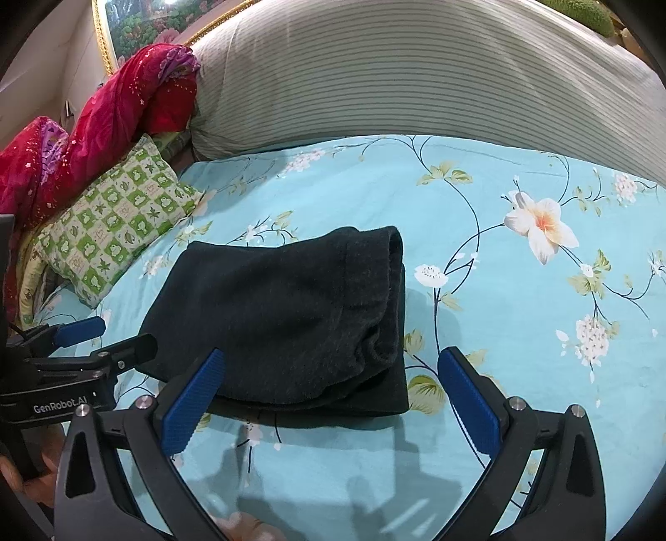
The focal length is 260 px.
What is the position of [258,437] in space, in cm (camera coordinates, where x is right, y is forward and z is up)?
(-5.4, 15.6, -12.4)

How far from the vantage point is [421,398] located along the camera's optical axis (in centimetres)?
15.2

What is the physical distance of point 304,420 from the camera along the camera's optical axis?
0.160 m

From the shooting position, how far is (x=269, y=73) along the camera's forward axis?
0.347m

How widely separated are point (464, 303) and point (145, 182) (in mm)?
562

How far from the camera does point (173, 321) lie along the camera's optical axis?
18.5cm

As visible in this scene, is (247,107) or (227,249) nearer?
(227,249)

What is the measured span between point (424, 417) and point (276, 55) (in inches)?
20.80

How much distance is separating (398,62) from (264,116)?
275 mm

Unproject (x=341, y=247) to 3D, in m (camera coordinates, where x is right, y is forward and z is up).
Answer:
(0.007, 0.156, 0.015)

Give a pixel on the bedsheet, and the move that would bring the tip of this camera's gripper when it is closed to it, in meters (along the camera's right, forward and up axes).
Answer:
(540, 291), offset (0.196, 0.048, 0.018)

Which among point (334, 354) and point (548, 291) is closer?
point (334, 354)

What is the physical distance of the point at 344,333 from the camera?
13.0 cm

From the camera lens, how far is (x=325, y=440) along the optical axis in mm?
147

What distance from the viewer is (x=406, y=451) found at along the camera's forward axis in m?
0.129

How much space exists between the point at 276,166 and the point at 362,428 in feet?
1.366

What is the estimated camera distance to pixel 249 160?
18.55 inches

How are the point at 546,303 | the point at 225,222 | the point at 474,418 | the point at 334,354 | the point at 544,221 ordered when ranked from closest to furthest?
the point at 474,418, the point at 334,354, the point at 546,303, the point at 544,221, the point at 225,222
